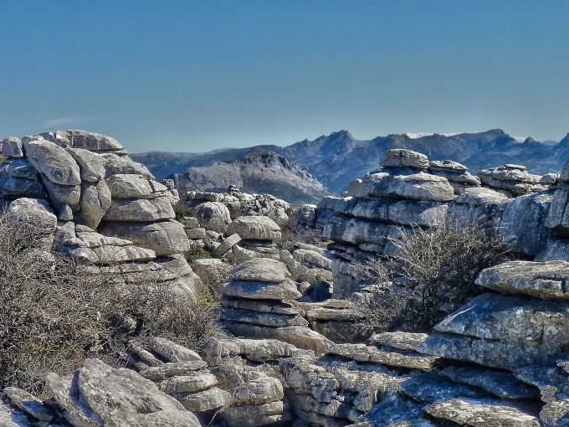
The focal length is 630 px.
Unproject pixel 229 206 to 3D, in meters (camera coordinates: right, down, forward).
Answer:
(-3.70, -0.48, 42.76)

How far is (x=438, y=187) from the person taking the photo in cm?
1923

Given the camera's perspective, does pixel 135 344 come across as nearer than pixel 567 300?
No

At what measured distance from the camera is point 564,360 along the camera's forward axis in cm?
621

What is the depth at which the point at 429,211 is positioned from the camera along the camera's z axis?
1876cm

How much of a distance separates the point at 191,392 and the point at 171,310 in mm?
3440

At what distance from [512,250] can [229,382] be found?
5.86 m

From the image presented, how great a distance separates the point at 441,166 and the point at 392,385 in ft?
48.8

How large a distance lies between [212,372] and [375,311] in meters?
4.33

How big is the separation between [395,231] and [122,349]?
434 inches

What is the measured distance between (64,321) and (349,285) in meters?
12.2

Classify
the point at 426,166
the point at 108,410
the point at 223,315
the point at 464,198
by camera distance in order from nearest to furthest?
the point at 108,410, the point at 223,315, the point at 464,198, the point at 426,166

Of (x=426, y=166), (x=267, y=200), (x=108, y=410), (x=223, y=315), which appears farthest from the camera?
(x=267, y=200)

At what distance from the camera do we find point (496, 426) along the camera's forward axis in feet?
17.4

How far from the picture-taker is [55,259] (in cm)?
1289

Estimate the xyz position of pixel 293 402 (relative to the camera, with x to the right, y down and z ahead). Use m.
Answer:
(0.14, 2.92, 9.75)

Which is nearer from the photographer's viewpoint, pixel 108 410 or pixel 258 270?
pixel 108 410

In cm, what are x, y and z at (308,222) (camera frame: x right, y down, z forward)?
(135, 50, 3577)

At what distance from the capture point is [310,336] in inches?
492

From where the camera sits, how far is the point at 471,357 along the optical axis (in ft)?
22.1

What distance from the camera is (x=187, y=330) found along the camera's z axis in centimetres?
1182

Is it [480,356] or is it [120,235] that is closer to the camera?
[480,356]

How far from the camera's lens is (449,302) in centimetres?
1167
